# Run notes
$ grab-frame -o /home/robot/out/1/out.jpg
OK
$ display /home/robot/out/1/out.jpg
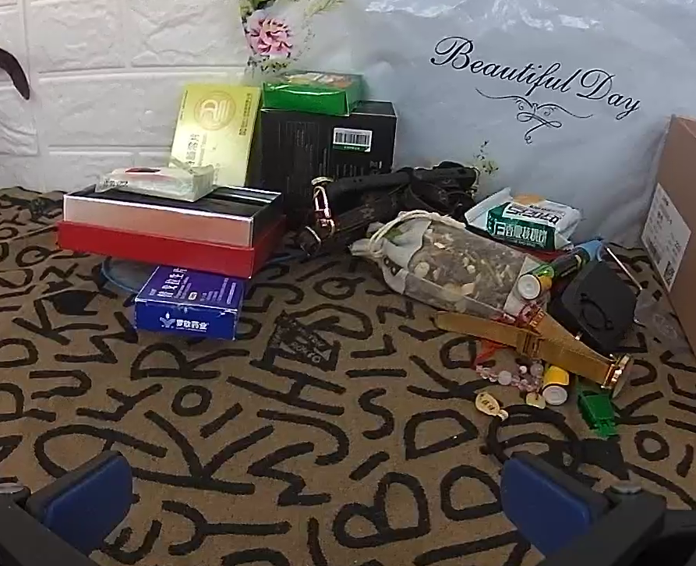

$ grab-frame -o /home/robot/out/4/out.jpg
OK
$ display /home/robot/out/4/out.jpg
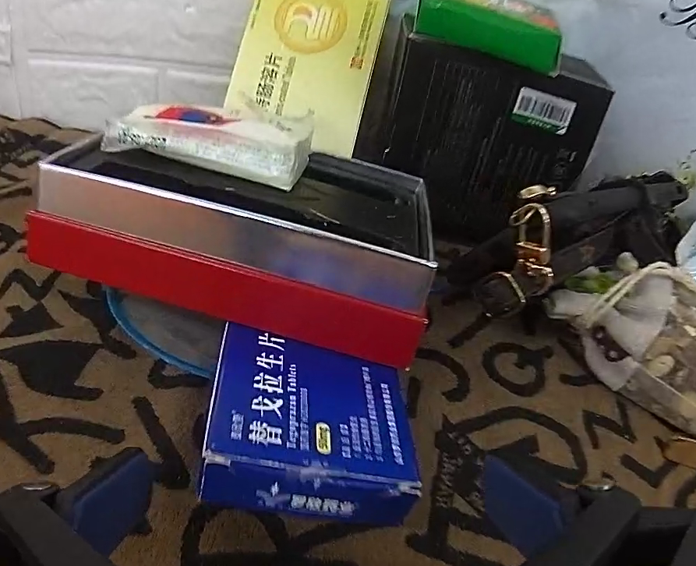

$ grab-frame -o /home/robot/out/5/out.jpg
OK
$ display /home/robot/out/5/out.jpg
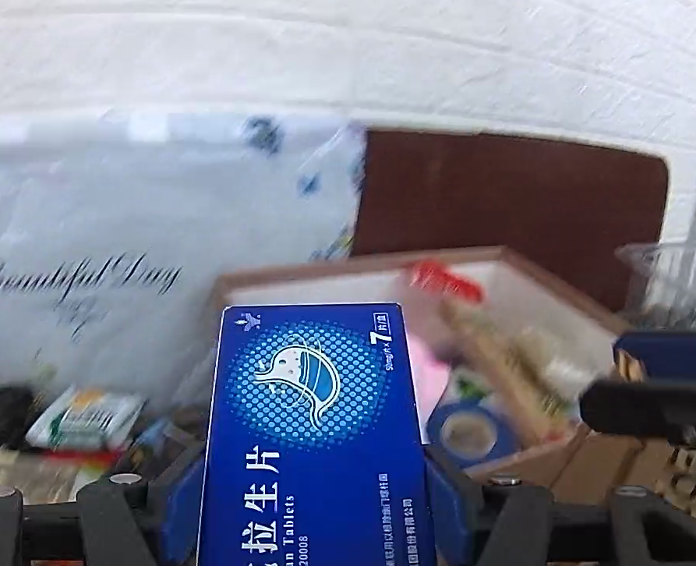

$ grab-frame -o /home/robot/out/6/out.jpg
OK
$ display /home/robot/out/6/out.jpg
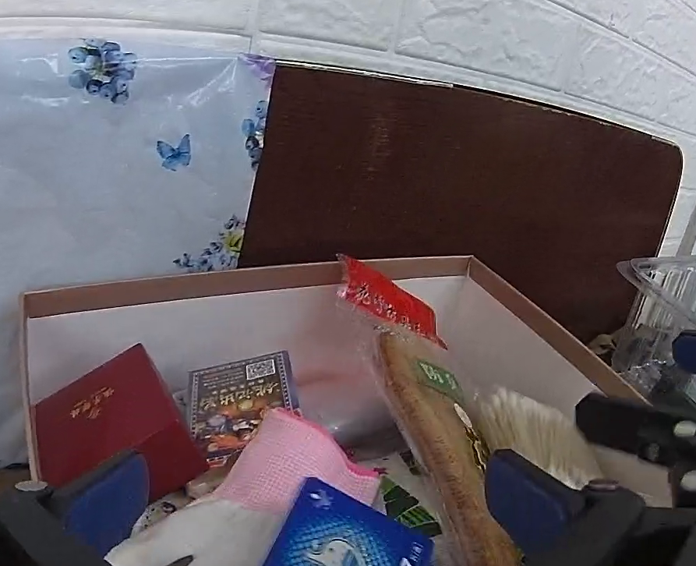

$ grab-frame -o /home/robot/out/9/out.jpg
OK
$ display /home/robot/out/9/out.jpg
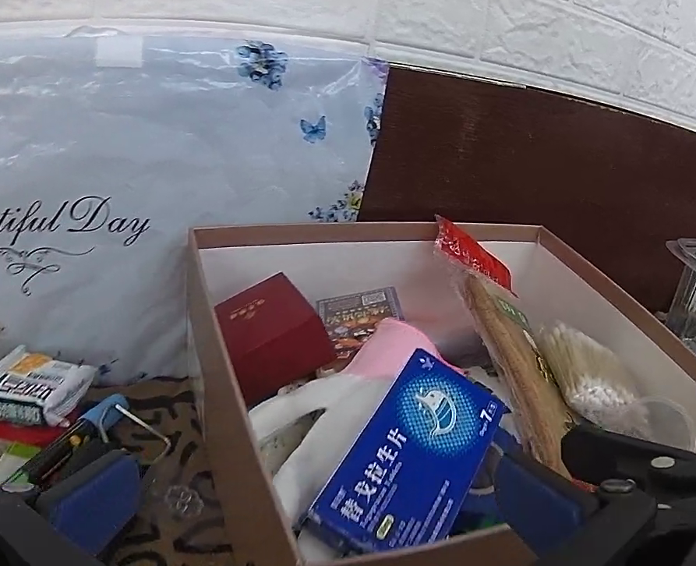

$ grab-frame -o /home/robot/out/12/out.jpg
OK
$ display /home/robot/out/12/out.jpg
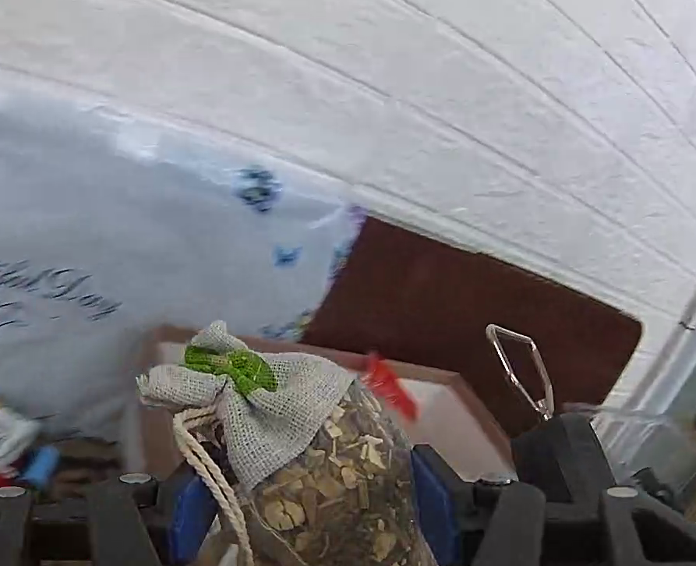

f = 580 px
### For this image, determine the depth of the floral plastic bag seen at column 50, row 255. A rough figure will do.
14 in

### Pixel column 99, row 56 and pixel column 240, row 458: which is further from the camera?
pixel column 99, row 56

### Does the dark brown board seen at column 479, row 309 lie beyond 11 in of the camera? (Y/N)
Y

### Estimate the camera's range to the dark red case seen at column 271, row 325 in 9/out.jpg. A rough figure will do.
13 in

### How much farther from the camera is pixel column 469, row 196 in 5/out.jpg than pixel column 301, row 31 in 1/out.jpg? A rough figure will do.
5 in

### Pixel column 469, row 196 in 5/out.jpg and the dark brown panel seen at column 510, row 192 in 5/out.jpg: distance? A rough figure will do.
2 in

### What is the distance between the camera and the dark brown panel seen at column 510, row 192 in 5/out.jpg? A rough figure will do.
23 in

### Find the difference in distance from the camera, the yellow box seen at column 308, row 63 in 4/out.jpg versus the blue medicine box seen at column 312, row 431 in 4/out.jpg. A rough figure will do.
5 in

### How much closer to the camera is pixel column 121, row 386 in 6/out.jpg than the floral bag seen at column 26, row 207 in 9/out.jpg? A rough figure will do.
3 in

